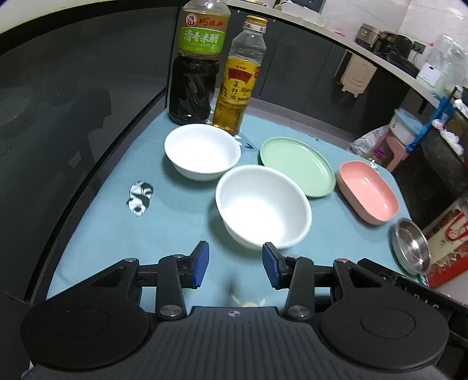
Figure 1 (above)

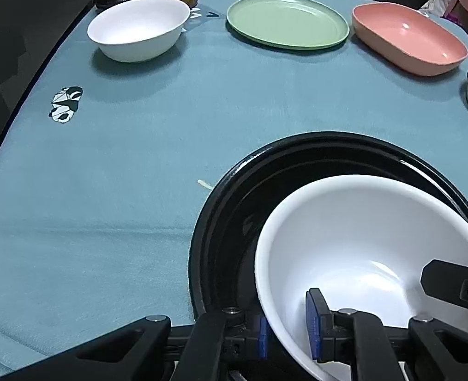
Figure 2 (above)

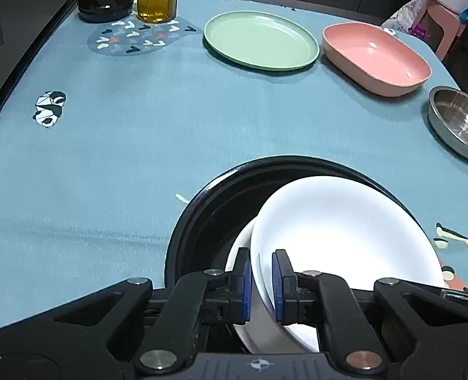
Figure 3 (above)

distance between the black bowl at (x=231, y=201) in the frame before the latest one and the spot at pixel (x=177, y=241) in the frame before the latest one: 5.7 cm
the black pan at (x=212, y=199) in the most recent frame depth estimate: 20.8 cm
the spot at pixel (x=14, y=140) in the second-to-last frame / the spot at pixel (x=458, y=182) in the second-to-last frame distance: 38.8 cm
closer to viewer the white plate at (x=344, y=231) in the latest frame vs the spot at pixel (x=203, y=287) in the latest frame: the spot at pixel (x=203, y=287) in the latest frame
